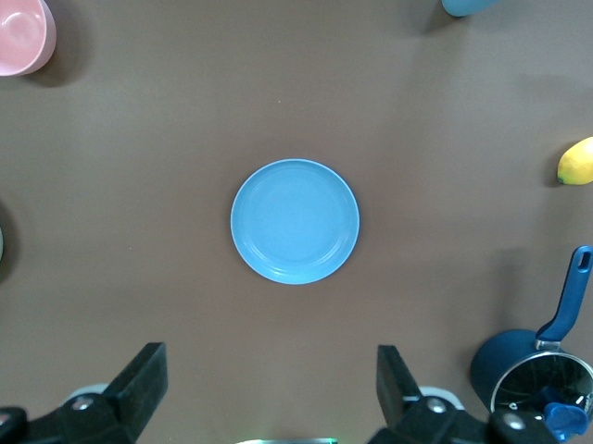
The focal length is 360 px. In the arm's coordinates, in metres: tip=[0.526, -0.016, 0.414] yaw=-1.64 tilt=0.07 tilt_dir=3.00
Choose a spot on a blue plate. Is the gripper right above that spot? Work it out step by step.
Blue plate: at (295, 222)
Where the gripper would land: (290, 212)
Offset right in the image ≈ 0.006 m
Offset up in the image ≈ -0.018 m
Image right, in the arm's axes = (cos(yaw), sin(yaw)) = (cos(-1.64), sin(-1.64)) = (-0.069, -0.998)
Image up, in the arm's axes = (-sin(yaw), cos(yaw)) = (0.998, -0.069)
Move = offset right × image right + offset up × image up = 0.006 × (-0.069, -0.998) + (-0.018) × (0.998, -0.069) = (-0.018, -0.005) m
New position = tip + move = (0.526, -0.016) + (-0.018, -0.005) = (0.508, -0.021) m
Length of the move = √((-0.018)² + (-0.005)²) = 0.019 m
Lined up (within 0.02 m)? 0.019 < 0.02, so yes
